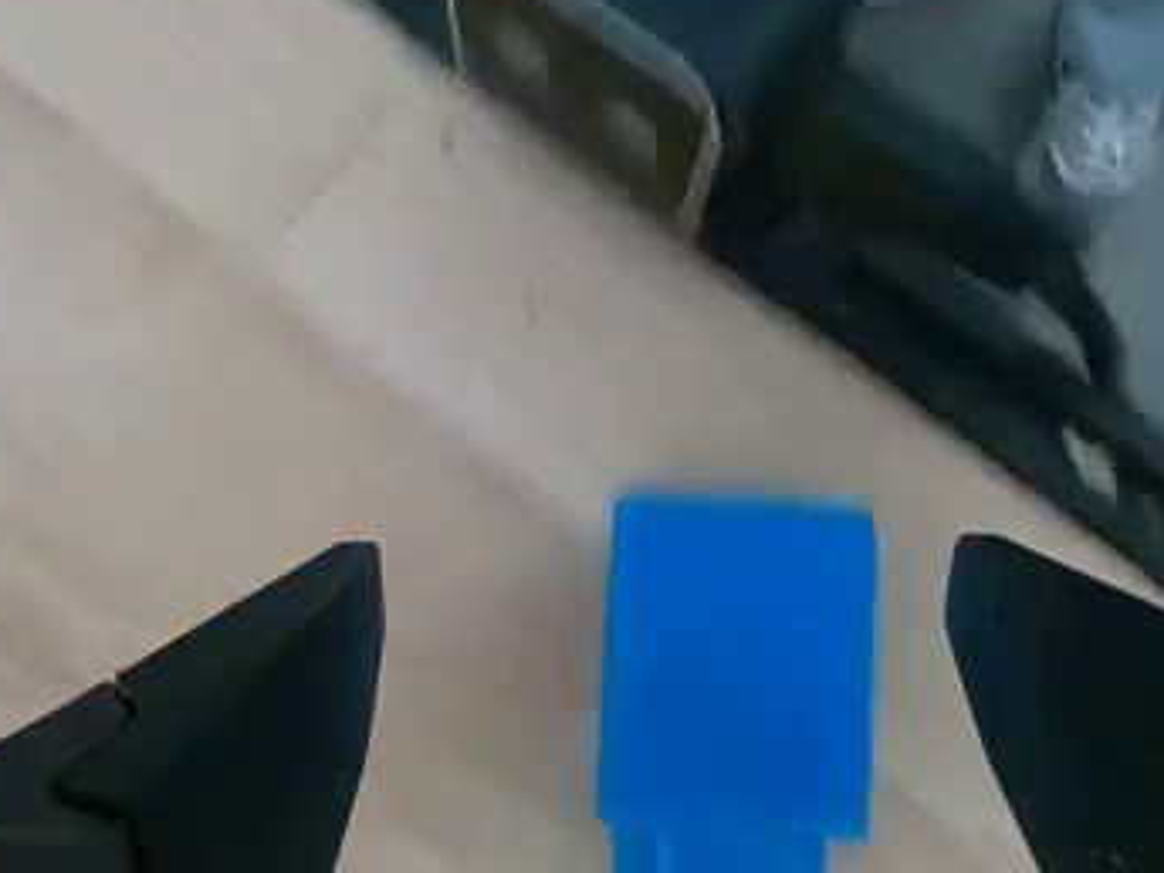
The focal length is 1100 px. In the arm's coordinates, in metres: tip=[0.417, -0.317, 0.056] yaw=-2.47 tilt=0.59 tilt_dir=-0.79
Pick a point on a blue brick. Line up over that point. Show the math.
Blue brick: pixel (735, 712)
Spot straight below the gripper: (656, 586)
Gap right in the image ≈ 0.009 m
Gap up in the image ≈ -0.015 m
Image right, in the arm's axes = (cos(yaw), sin(yaw)) = (cos(-2.47), sin(-2.47)) = (-0.783, -0.622)
Image up, in the arm's axes = (-sin(yaw), cos(yaw)) = (0.622, -0.783)
Move = gap right × image right + gap up × image up = 0.009 × (-0.783, -0.622) + (-0.015) × (0.622, -0.783) = (-0.016, 0.006) m
Target = tip + move = (0.417, -0.317) + (-0.016, 0.006) = (0.401, -0.311) m
Length of the move = √((-0.016)² + 0.006²) = 0.017 m
Lined up already (within 0.02 m)? 0.017 < 0.02, so yes
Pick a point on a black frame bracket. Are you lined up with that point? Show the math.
Black frame bracket: pixel (617, 38)
Spot straight below the gripper: (656, 586)
Gap right in the image ≈ -0.003 m
Gap up in the image ≈ 0.062 m
Image right, in the arm's axes = (cos(yaw), sin(yaw)) = (cos(-2.47), sin(-2.47)) = (-0.783, -0.622)
Image up, in the arm's axes = (-sin(yaw), cos(yaw)) = (0.622, -0.783)
Move = gap right × image right + gap up × image up = -0.003 × (-0.783, -0.622) + 0.062 × (0.622, -0.783) = (0.041, -0.047) m
Target = tip + move = (0.417, -0.317) + (0.041, -0.047) = (0.458, -0.364) m
Length of the move = √(0.041² + (-0.047)²) = 0.062 m
Lined up (within 0.02 m)? 0.062 ≥ 0.02, so no
